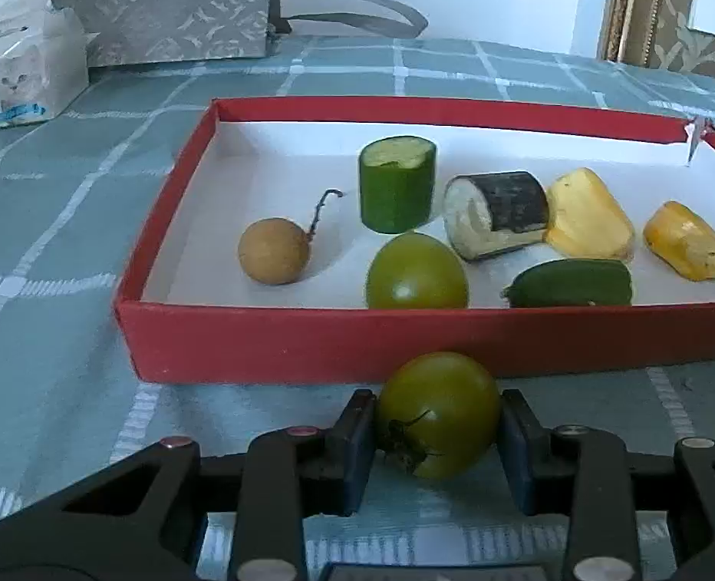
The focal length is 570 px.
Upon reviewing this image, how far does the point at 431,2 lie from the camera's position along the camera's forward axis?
74.0 cm

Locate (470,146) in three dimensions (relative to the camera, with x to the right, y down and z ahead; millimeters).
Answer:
(66, -86, 331)

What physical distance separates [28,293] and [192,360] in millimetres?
103

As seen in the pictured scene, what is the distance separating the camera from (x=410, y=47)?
1.856 feet

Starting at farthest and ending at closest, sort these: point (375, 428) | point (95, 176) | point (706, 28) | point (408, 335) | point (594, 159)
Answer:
point (706, 28)
point (594, 159)
point (95, 176)
point (408, 335)
point (375, 428)

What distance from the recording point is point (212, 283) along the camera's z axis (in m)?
0.227

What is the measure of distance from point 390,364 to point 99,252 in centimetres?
15.2

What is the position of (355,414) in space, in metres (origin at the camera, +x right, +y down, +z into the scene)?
(-0.001, 0.028, 0.127)

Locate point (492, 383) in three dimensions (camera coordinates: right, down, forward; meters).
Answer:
(0.033, 0.023, 0.140)

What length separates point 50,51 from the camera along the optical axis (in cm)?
36.1

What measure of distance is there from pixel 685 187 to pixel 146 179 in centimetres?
32.6

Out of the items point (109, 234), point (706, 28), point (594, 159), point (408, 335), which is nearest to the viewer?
point (408, 335)

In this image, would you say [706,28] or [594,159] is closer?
[594,159]

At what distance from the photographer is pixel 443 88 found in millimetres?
453

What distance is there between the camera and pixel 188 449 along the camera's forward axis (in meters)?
0.097

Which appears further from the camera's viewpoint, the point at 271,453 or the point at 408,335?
the point at 408,335

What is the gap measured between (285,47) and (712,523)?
0.560 meters

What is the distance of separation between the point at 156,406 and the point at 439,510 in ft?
0.310

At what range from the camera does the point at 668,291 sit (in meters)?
0.232

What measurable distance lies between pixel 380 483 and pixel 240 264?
4.04 inches

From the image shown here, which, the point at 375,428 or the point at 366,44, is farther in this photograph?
the point at 366,44

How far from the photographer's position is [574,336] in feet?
0.581

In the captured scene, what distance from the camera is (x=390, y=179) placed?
0.783ft
